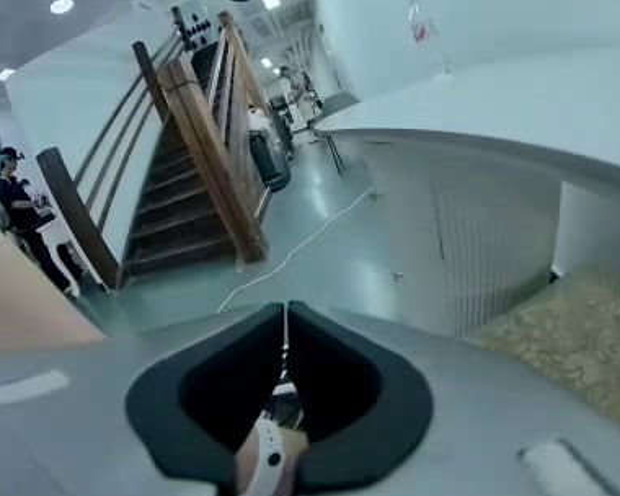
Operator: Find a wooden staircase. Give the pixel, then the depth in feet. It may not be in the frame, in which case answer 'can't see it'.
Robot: <196, 155>, 4.0ft
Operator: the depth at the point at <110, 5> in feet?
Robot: Roughly 9.3ft
